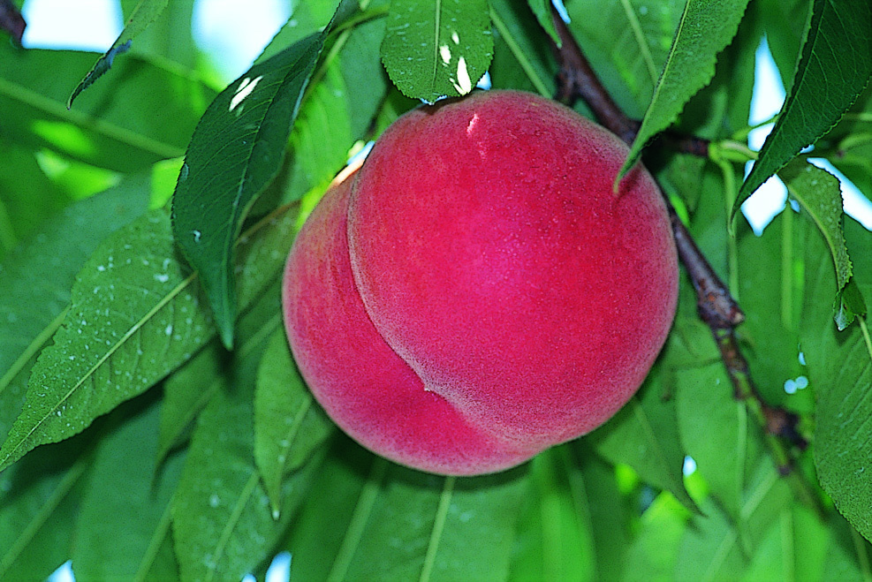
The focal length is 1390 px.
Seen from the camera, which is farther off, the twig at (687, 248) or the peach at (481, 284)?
twig

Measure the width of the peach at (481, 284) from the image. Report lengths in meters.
0.075

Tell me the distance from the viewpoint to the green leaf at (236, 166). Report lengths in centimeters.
24.4

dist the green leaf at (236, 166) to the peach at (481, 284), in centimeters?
4.9

